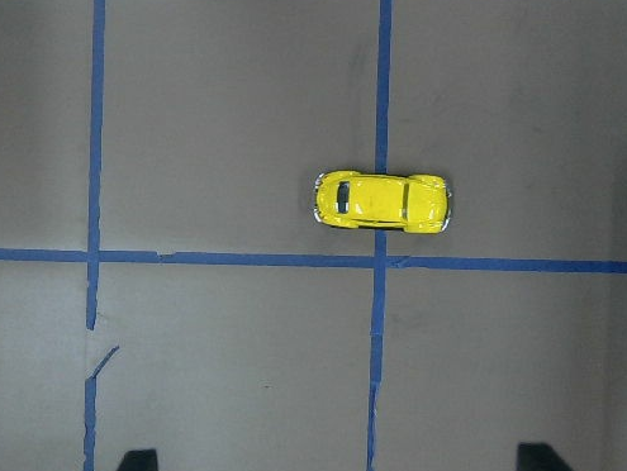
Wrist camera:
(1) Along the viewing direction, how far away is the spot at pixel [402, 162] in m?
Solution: Roughly 0.503 metres.
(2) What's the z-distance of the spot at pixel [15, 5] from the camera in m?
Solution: Roughly 0.499 metres.
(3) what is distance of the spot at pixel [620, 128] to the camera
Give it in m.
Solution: Roughly 0.503 metres.
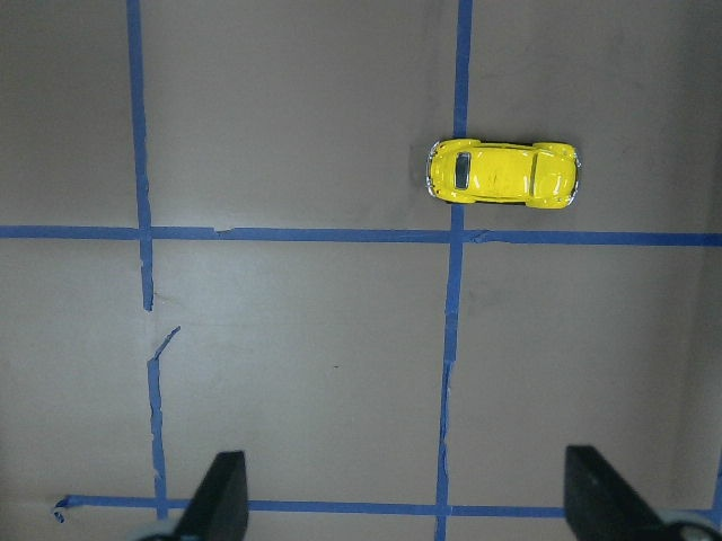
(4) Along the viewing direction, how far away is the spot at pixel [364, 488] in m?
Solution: Roughly 0.455 metres.
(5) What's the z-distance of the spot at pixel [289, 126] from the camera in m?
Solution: Roughly 0.399 metres.
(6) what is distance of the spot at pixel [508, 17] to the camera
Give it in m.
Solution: Roughly 0.382 metres.
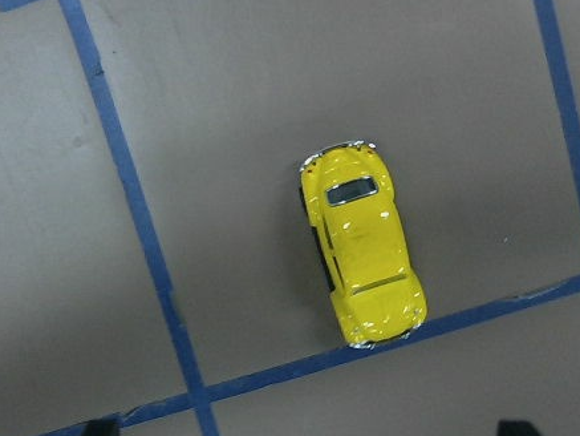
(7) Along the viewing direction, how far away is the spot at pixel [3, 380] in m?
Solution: Roughly 0.348 metres.
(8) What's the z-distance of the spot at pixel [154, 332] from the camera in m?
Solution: Roughly 0.349 metres.
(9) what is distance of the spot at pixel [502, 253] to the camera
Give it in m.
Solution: Roughly 0.354 metres.
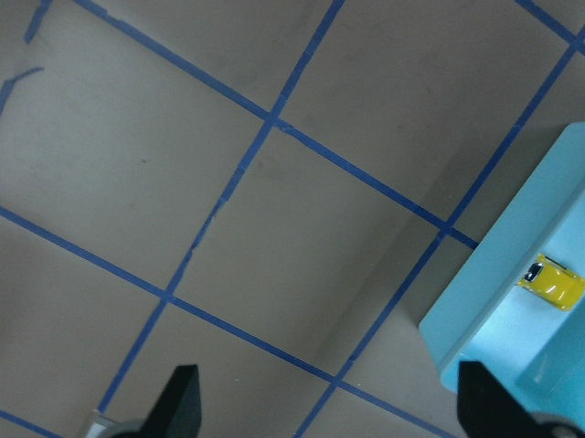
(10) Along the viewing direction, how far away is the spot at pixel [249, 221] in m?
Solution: Roughly 0.484 metres.
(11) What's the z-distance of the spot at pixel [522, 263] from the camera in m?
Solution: Roughly 0.410 metres.
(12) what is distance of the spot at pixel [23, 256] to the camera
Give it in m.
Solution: Roughly 0.482 metres.
